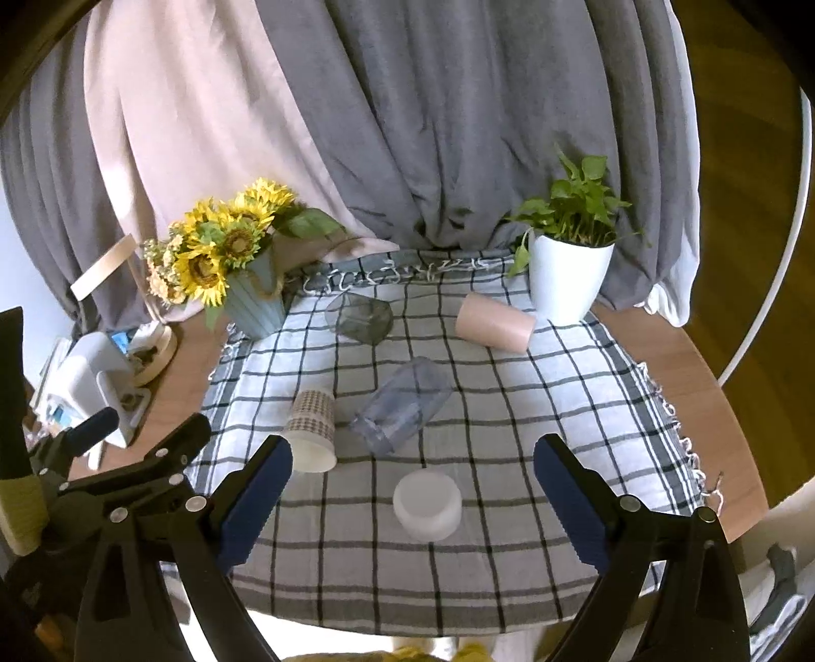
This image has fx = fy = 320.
Is the pink cup seen at 494,323's width under 0.1 meters? True or false? True.
What is the depth value of the white plant pot seen at 566,278 in meters? 0.414 meters.
Depth comparison between the houndstooth paper cup seen at 311,432 and the pink cup seen at 494,323: which is farther? The pink cup.
How long is the pink cup seen at 494,323 in reality in meters? 0.107 meters.
Kindly provide the distance between the small white cup seen at 428,503 and the checked cloth seen at 508,408. (Unit: meters) 0.182 meters.
